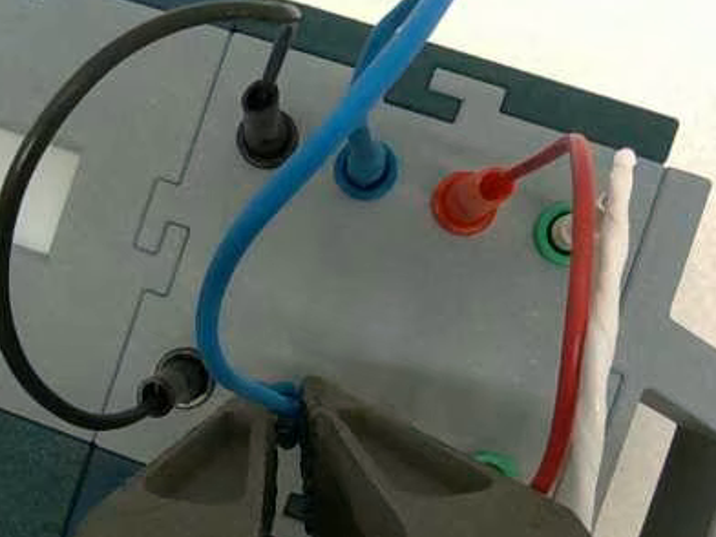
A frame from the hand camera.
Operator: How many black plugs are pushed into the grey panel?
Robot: Two
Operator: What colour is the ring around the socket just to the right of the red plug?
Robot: The ring is green.
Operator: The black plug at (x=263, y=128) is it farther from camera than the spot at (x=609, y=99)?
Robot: no
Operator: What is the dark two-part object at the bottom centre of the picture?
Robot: A pair of gripper fingers
